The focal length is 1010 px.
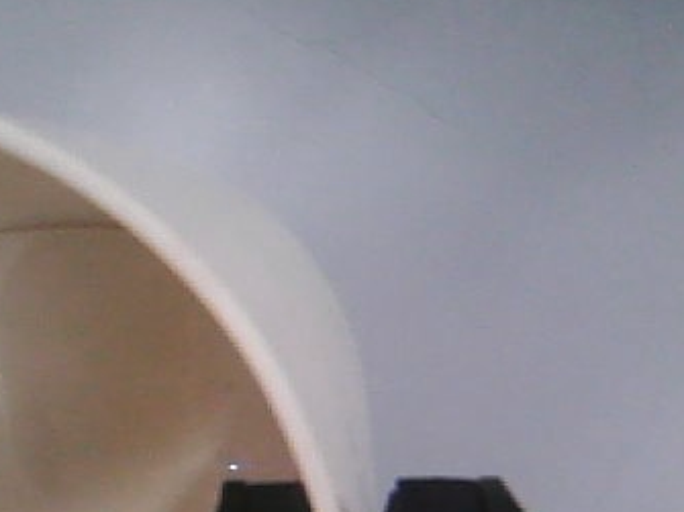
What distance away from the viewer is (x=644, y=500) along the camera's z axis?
1.050 meters

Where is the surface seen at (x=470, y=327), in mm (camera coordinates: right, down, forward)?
(145, 81, 1135)

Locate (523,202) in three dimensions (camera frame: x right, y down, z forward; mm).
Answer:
(215, -63, 1191)

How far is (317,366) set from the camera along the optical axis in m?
0.127

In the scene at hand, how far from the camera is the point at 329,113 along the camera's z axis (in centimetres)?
125.6

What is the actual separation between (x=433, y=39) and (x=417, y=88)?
0.246 ft

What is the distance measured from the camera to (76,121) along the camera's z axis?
126.8 cm

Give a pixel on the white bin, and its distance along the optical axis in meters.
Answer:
[17,437], 0.216 meters

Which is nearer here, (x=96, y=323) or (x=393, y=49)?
(x=96, y=323)

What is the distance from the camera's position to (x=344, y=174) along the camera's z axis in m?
1.224

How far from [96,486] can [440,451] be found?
897mm

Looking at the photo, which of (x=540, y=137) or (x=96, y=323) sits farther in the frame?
(x=540, y=137)

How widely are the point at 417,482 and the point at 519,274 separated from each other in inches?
41.69

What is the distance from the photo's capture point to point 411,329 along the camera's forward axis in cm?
113.8

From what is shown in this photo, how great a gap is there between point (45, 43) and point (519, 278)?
2.221 feet

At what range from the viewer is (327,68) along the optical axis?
1.282m

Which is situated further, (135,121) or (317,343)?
(135,121)

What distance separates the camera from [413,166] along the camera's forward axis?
1.220 m
